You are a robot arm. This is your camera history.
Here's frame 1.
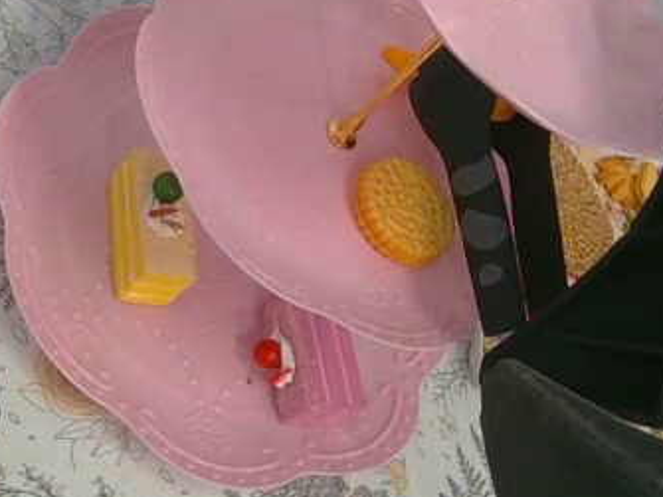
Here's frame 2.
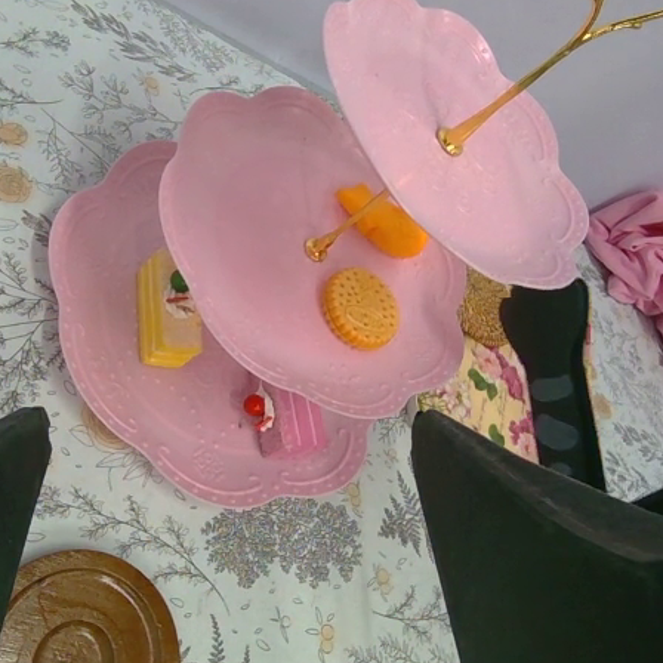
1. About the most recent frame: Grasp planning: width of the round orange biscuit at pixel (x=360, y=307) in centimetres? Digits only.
4.8
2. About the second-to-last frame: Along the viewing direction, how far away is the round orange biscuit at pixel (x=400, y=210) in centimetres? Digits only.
35.1
